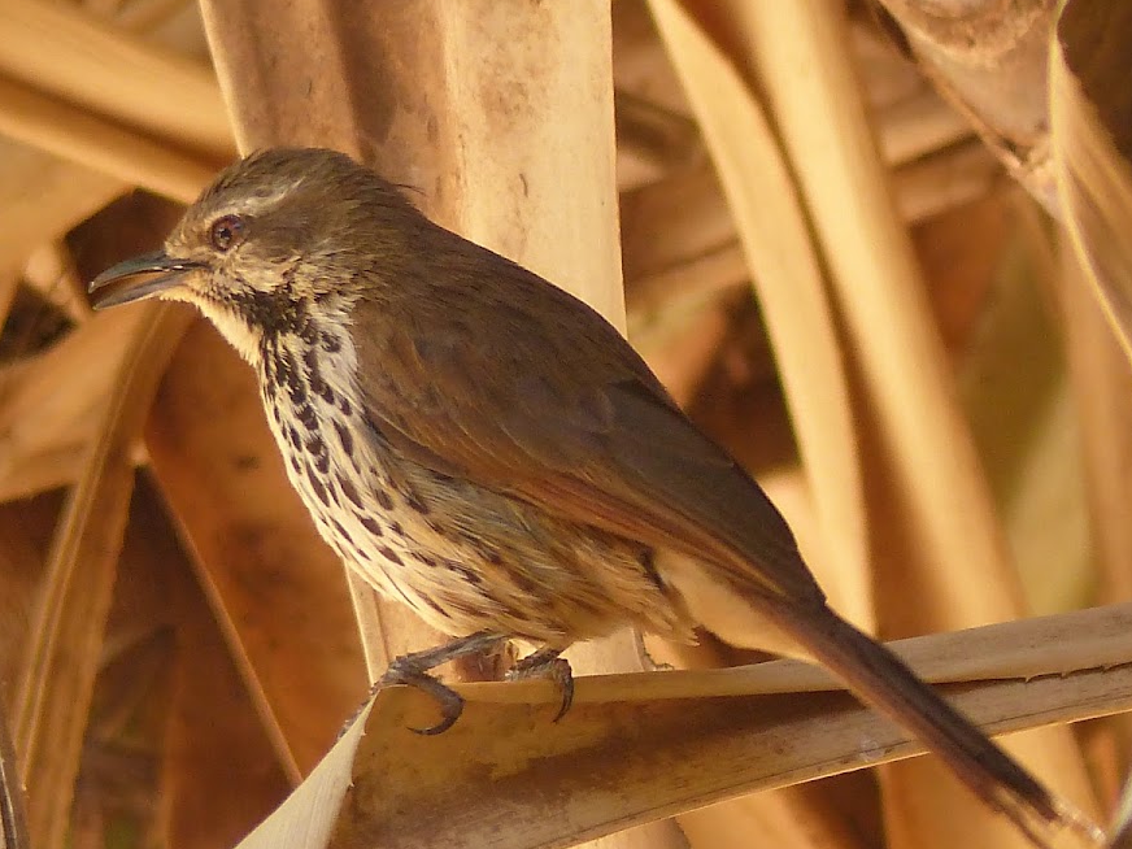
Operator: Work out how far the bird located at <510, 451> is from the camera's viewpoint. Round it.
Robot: Estimated at 35cm.
